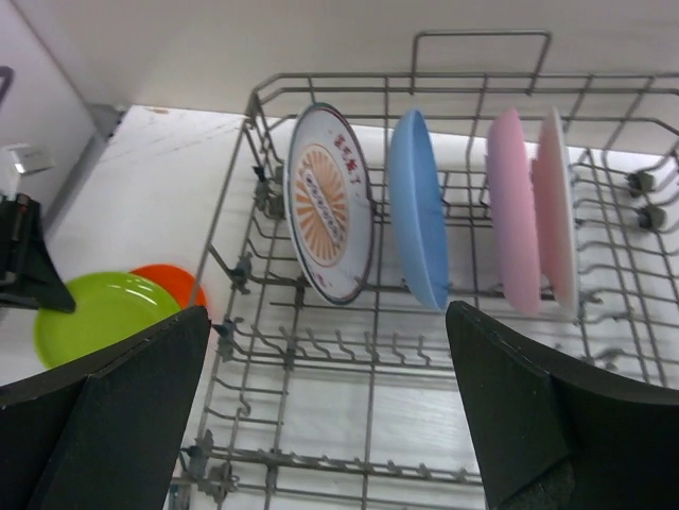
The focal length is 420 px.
Q1. What is the depth value of the dish rack at (456, 78)?
A1. 52.6 cm.

Q2. Check if the surface at (283, 354) is closer to camera than the surface at (156, 143).
A2. Yep.

Q3. Along the viewing direction, how far away is the surface at (209, 273)?
A3. 54.1 cm.

Q4. the surface at (121, 99) further from lens than the surface at (606, 268)
A4. Yep.

Q5. Tell me the distance from the viewpoint to the surface at (422, 369).
A5. 46.0 cm.

Q6. What is the depth value of the surface at (654, 168)?
A6. 54.1 cm.

Q7. Estimate the true distance between the surface at (156, 143) and the dish rack at (456, 78).
A7. 45.8 cm.

